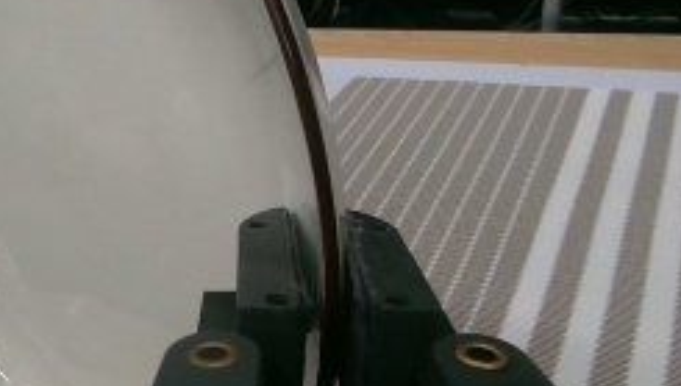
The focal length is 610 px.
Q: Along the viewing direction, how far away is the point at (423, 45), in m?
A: 0.484 metres.
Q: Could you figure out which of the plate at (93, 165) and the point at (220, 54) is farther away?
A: The plate at (93, 165).
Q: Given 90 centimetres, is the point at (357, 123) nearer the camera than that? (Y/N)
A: Y.
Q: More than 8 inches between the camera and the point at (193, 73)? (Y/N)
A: N.
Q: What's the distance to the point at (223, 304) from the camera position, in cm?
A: 8.7 centimetres.
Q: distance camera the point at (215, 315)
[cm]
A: 8.4 centimetres.
